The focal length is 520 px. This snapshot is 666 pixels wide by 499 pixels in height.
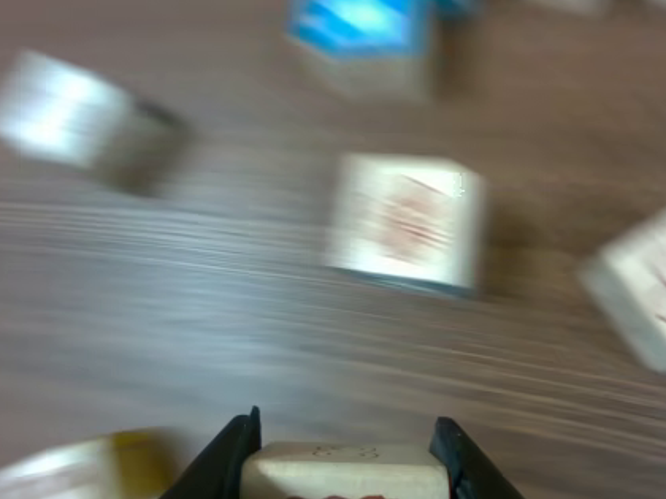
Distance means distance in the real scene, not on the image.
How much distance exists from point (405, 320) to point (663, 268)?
0.230ft

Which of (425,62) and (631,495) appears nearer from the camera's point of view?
(631,495)

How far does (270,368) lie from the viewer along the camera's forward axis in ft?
0.541

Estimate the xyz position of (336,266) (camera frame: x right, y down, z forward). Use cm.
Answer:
(0.1, 0.6, 16.5)

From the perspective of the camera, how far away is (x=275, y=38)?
0.627ft

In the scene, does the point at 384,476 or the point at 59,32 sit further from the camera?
the point at 59,32

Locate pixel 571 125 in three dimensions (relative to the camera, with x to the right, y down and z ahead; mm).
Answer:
(72, -37, 153)

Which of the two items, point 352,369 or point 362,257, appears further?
point 352,369

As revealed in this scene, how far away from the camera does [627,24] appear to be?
155mm

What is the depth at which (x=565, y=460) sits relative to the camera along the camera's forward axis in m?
0.136

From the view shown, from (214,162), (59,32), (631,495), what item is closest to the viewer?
(631,495)

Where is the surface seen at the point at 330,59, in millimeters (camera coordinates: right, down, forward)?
(-1, -57, 155)

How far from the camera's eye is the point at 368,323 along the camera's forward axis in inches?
6.24

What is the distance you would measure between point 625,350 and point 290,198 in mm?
111

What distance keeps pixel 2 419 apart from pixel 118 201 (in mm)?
91

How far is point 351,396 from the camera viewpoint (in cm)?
15.6

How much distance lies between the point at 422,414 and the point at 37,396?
0.140 m

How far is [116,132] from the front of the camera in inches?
7.09

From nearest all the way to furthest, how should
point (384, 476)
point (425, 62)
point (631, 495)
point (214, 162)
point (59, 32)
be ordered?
point (384, 476) → point (631, 495) → point (425, 62) → point (214, 162) → point (59, 32)

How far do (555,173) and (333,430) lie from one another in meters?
0.102

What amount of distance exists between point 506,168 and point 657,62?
0.054m

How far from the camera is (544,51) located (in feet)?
0.526

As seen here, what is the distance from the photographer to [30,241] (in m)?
0.205
